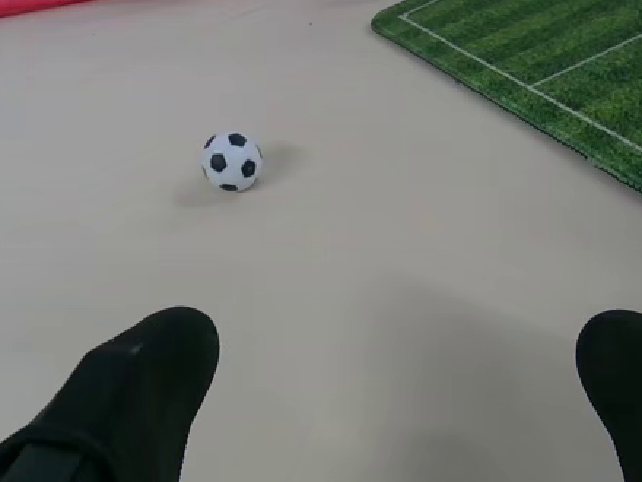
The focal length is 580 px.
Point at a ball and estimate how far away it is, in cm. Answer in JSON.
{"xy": [232, 162], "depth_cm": 22.8}
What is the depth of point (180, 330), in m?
0.09
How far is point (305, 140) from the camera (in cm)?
25.6
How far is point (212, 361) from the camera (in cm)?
10.7
